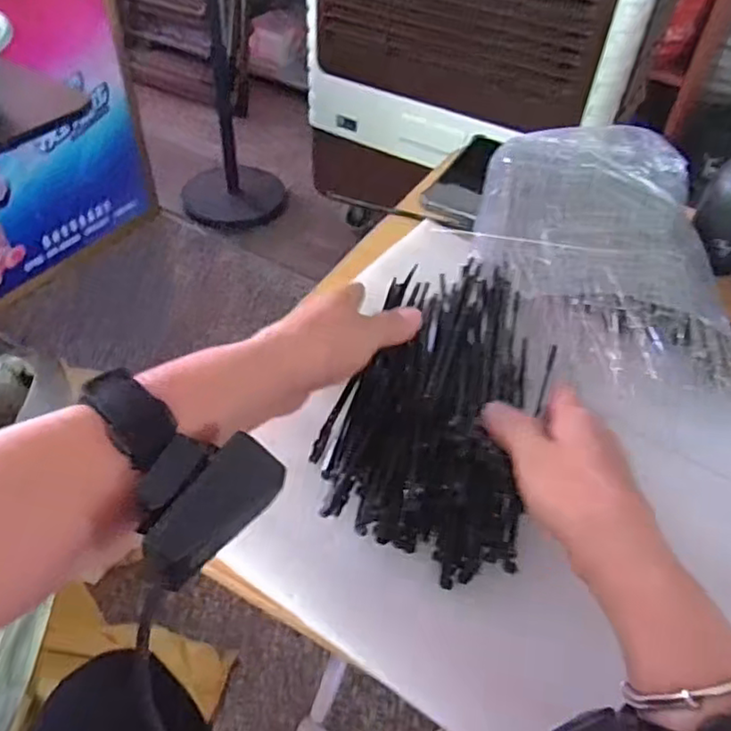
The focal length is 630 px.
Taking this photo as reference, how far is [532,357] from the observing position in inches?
18.34

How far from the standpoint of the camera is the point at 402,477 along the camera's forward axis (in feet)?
1.23

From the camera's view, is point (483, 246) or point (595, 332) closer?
point (595, 332)

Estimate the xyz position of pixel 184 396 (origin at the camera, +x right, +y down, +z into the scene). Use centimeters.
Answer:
(-8.6, 1.5, 29.9)

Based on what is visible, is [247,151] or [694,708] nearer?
[694,708]

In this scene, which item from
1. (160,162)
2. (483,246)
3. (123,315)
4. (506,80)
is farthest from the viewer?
(160,162)

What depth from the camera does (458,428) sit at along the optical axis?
0.39 m

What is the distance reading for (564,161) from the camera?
1.935ft

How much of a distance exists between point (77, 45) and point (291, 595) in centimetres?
149.0

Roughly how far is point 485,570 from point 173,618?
834mm

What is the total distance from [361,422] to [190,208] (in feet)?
5.20

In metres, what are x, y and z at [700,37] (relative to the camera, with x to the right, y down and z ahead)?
(0.841, -0.823, 1.581)

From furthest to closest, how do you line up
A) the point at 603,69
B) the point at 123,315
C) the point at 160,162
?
the point at 160,162
the point at 123,315
the point at 603,69

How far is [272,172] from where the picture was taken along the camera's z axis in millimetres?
2073

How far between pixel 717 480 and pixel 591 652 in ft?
0.53

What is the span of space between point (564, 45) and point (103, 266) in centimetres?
121.3

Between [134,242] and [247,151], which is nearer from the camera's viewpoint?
[134,242]

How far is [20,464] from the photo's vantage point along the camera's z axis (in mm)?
257

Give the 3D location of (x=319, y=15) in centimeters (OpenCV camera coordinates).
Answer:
(-10.1, -76.7, 138.1)

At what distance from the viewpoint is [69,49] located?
140.4cm

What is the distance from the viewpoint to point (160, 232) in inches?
69.55

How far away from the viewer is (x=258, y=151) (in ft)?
7.05

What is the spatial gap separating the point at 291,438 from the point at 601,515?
0.672 feet
